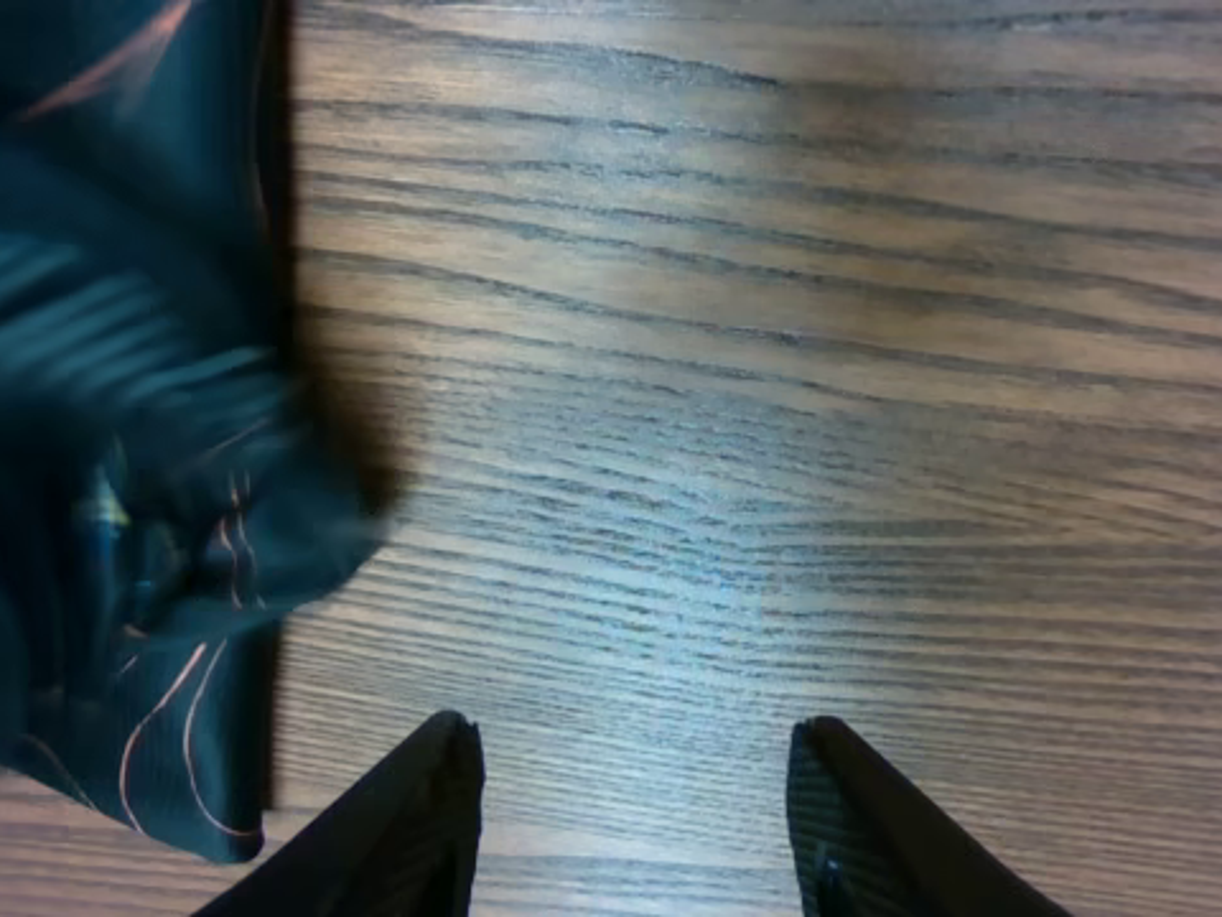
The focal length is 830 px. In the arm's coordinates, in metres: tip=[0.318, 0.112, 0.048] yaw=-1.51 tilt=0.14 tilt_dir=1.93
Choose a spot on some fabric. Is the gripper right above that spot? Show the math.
Fabric: pixel (92, 497)
Spot straight below the gripper: (674, 510)
Error right in the picture ≈ -0.107 m
Error up in the picture ≈ -0.001 m
Picture right, in the arm's axes = (cos(yaw), sin(yaw)) = (cos(-1.51), sin(-1.51)) = (0.061, -0.998)
Picture up, in the arm's axes = (-sin(yaw), cos(yaw)) = (0.998, 0.061)
Move = error right × picture right + error up × picture up = -0.107 × (0.061, -0.998) + (-0.001) × (0.998, 0.061) = (-0.008, 0.107) m
Target = tip + move = (0.318, 0.112) + (-0.008, 0.107) = (0.310, 0.219) m
Distance to move = √((-0.008)² + 0.107²) = 0.107 m
Lined up (within 0.02 m)? 0.107 ≥ 0.02, so no
